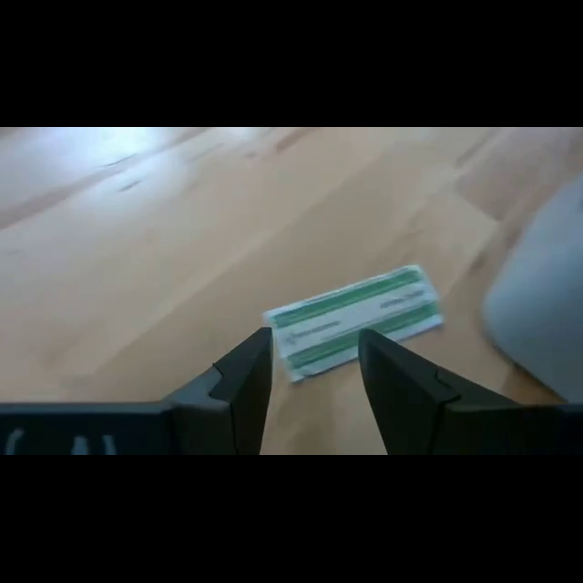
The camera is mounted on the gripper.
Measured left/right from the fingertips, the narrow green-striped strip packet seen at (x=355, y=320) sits 2.1 centimeters right.
